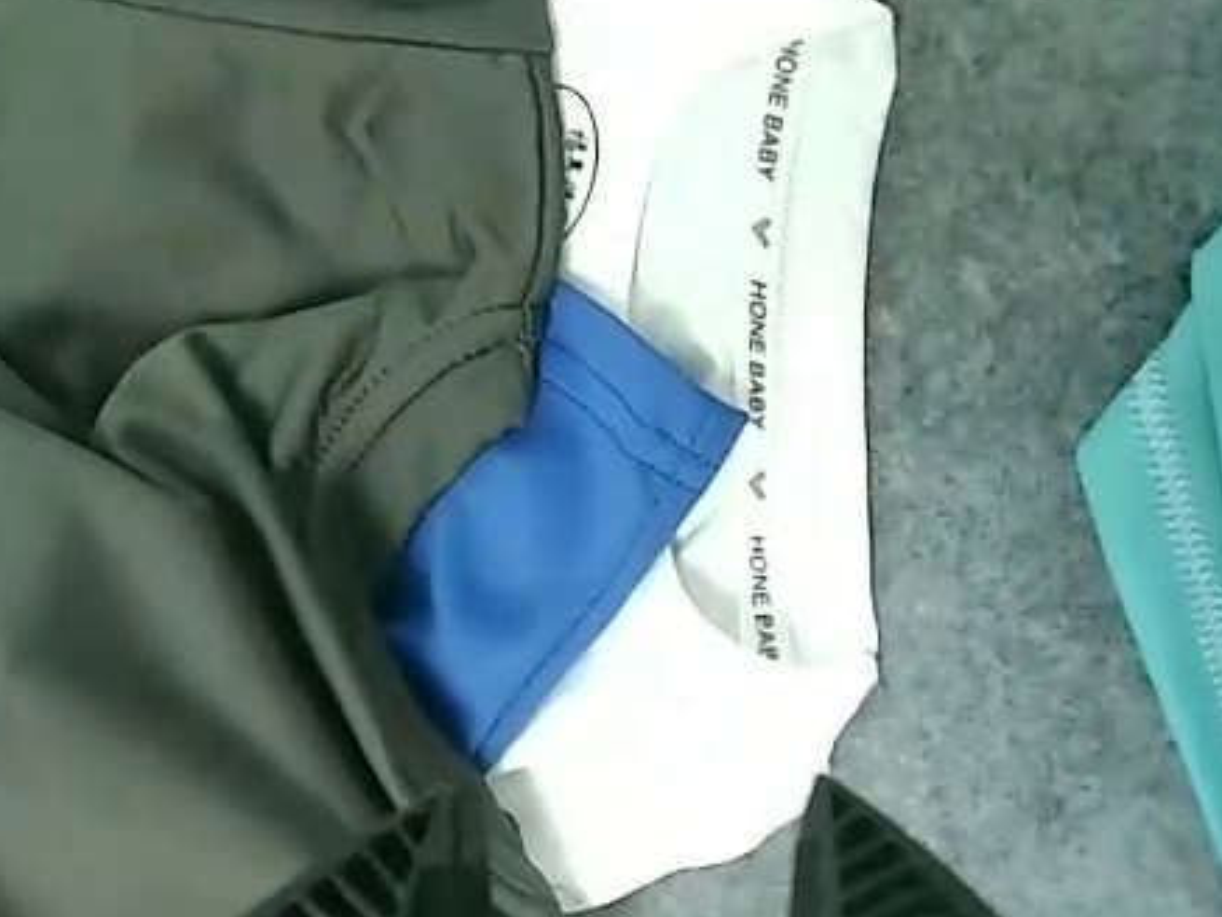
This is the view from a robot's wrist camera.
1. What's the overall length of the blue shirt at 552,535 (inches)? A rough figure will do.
3
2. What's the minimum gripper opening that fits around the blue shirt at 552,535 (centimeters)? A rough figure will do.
4
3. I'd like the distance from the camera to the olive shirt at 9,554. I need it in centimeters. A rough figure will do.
21
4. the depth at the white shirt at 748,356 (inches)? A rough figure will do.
10
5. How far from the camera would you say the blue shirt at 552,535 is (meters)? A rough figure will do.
0.24
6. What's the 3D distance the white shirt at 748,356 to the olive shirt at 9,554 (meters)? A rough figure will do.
0.14
